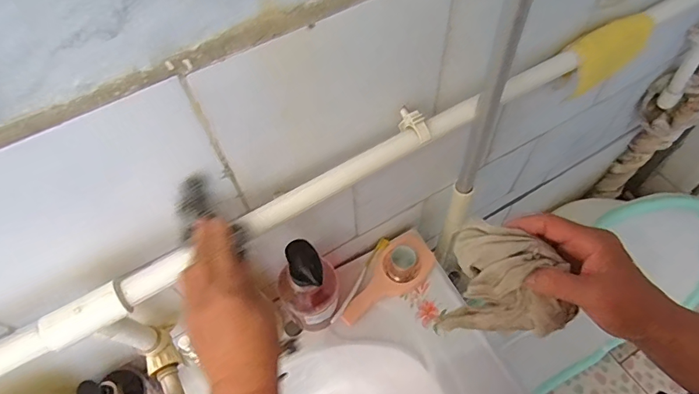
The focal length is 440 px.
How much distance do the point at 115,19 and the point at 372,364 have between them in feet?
1.910

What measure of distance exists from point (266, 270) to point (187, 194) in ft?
0.628

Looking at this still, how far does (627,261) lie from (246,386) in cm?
30.4

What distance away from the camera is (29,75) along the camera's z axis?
0.911 feet

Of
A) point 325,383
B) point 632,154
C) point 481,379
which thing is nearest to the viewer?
point 481,379

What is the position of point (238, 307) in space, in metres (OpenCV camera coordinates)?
(-0.087, 0.086, 0.345)

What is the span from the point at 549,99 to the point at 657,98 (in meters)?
0.405

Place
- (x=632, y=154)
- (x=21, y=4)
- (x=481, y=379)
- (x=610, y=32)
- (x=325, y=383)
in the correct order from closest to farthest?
(x=21, y=4) < (x=610, y=32) < (x=481, y=379) < (x=325, y=383) < (x=632, y=154)

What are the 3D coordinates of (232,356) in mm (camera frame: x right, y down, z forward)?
(-88, 120, 332)

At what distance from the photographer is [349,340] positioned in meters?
0.684

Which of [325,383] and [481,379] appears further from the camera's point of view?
[325,383]

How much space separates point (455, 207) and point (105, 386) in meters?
0.531

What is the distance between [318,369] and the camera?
70.3 centimetres

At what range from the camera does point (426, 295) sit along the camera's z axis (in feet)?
2.273

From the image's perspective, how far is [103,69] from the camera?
0.300 m

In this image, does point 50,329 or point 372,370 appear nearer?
point 50,329

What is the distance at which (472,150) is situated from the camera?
0.548 metres

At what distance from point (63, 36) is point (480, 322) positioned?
39.4 centimetres

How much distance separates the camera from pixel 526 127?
708mm

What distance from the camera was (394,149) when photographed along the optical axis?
47.7 cm

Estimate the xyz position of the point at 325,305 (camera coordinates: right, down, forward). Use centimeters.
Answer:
(-3.2, 14.1, 57.6)

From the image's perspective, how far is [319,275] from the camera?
1.562ft

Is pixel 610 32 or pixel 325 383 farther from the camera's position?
pixel 325 383
